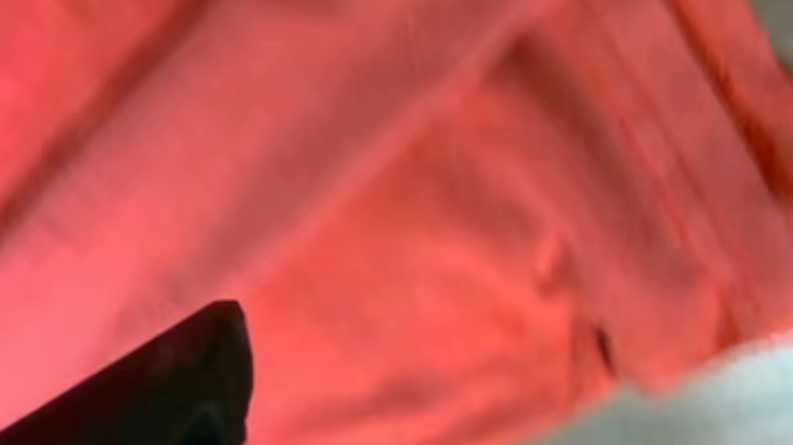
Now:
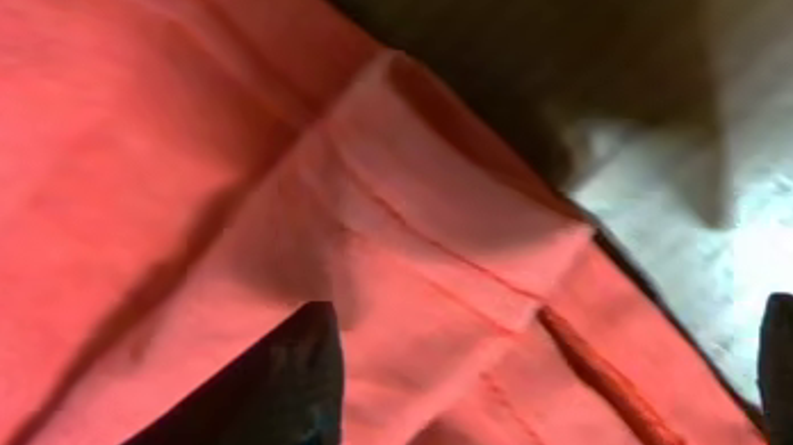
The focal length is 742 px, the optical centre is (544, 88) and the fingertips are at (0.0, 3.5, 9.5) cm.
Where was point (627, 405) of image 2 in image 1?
[693, 24]
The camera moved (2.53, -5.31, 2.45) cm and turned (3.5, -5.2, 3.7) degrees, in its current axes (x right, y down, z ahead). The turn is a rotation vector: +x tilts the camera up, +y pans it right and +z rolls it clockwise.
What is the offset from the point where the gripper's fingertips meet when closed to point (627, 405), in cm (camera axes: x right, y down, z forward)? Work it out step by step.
Same point in image 1: (693, 24)
Lens distortion: small
With the camera's turn undone = (693, 24) rotated by (-3.5, 5.2, -3.7) degrees = (761, 57)
Shift in y = 57 - 405 = -348 px
Pixels from centre = 57 - 88 = -31 px
Depth = (focal length * move down - pixels from centre * move ahead) / shift = (742 * (-5.31) - (-31) * 2.45) / (-348) = (-3940.02 - (-75.95)) / (-348) = -3864.07 / (-348) = 11.1 cm
Right of the camera = (x - centre x) * depth / focal length = (627 - 544) * 11.1 / 742 = 1.2 cm
Down from the camera = (y - centre y) * depth / focal length = (405 - 88) * 11.1 / 742 = 4.7 cm
From the fingertips = (right, down, depth) - fingertips = (1.2, 4.7, 11.1) - (0.0, 3.5, 9.5) = (1.2, 1.2, 1.6) cm
Between the fingers? no
